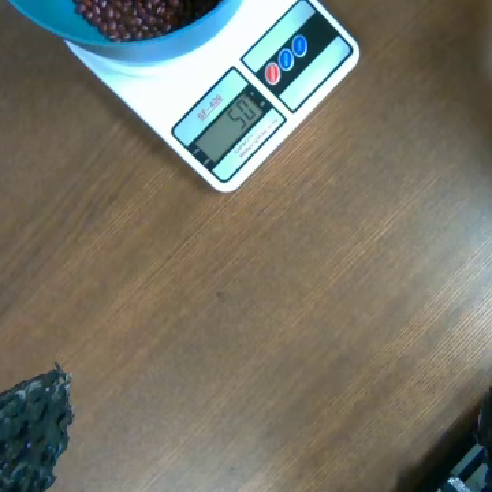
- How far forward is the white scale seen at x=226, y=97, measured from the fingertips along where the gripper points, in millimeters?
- The white scale seen at x=226, y=97: 269 mm.
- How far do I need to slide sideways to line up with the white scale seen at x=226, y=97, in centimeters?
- I'd say 4.2 cm to the left.
